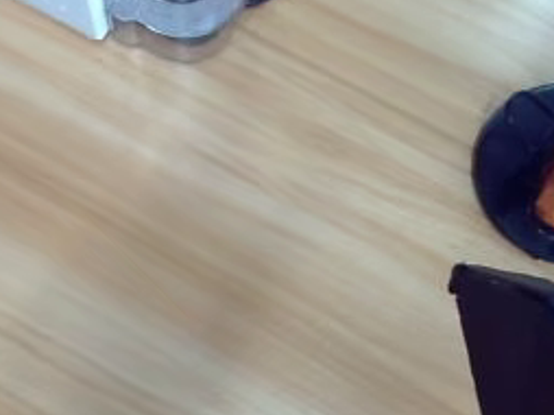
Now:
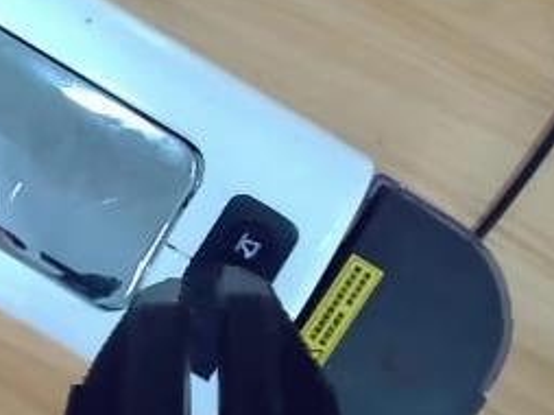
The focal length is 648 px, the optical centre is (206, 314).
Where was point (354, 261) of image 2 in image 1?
out of view
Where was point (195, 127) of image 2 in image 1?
out of view
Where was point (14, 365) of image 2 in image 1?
out of view
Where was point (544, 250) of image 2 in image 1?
out of view
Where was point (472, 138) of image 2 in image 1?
out of view
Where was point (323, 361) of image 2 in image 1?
out of view
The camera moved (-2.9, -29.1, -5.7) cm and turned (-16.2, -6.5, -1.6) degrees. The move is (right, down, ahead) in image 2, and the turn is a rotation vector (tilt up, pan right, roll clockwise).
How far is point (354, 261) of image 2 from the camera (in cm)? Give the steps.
Same point in image 1: out of view, so can't triangulate
Depth by eye ≈ 21.5 cm
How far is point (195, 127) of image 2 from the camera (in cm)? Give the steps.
Same point in image 1: out of view, so can't triangulate
Depth by eye ≈ 16.9 cm
